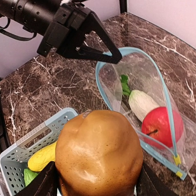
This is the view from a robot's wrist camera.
Seen from the camera, which is farther off, the brown potato at 98,153 or pixel 65,35? Reply in plain English.
Looks like pixel 65,35.
In three-dimensional space, how far apart are the brown potato at 98,153 and pixel 136,112? Reply in plain English.
Close to 10.0 in.
Would you say pixel 74,23 or pixel 155,158 is farther from the camera? Reply in plain English.
Pixel 155,158 sits farther back.
Does the camera see pixel 136,112 at a greater distance than pixel 103,152? Yes or no?
yes
Not the pixel distance, the real one: how far is pixel 155,158 from pixel 65,35? Reply in plain English.
The distance is about 11.4 in.
What's the depth of pixel 98,139 in this frame? Reply in plain English.
It's roughly 2.6 in from the lens.
I'd like the distance from the camera to pixel 188,10. Reply in plain English.
Its depth is about 14.8 in.
